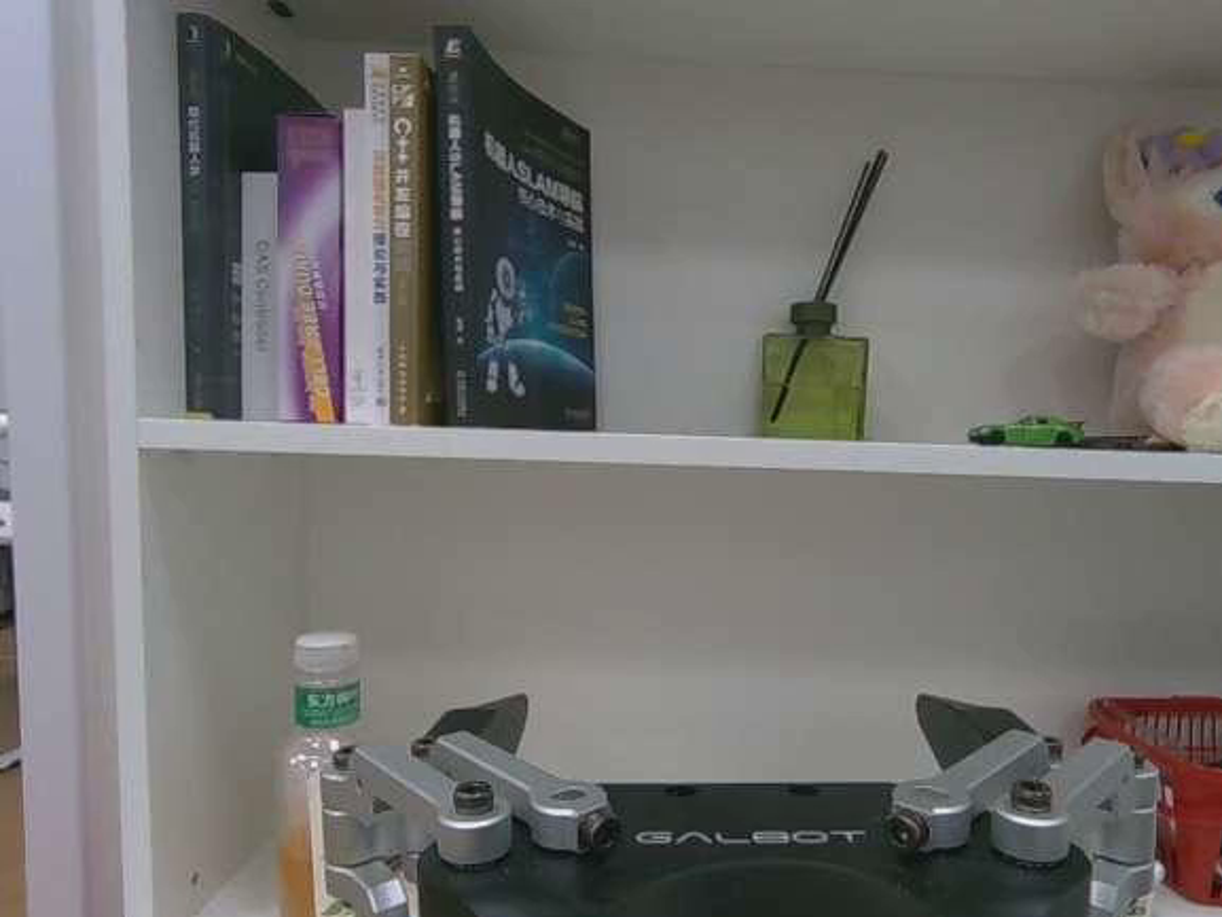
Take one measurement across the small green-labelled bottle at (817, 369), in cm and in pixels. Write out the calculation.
True span ≈ 8.8 cm
Edge pixels: (763, 368), (867, 371)
Span in pixels = √((867 − 763)² + (371 − 368)²) = 104 px
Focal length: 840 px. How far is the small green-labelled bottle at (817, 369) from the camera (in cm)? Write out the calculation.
Depth = focal length × true span / span in pixels = 840 × 8.8 / 104 = 71.1 cm
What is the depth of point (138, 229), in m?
0.494
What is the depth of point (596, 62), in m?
0.704
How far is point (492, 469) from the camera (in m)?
0.745
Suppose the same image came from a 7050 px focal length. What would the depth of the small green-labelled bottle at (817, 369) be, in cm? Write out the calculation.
Depth = focal length × true span / span in pixels = 7050 × 8.8 / 104 = 596.5 cm
